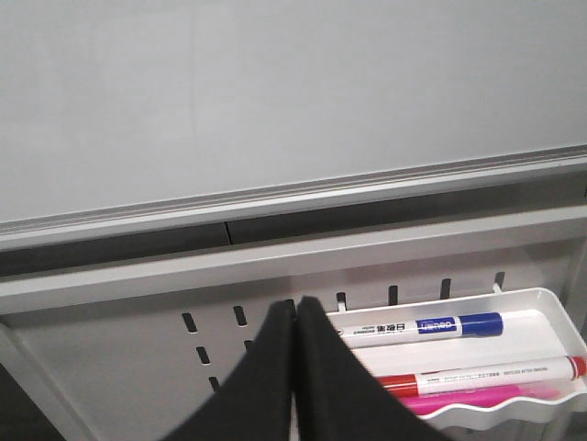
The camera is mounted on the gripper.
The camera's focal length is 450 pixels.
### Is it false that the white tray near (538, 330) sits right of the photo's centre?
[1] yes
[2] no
2

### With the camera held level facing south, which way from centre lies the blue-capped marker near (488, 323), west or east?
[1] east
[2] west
2

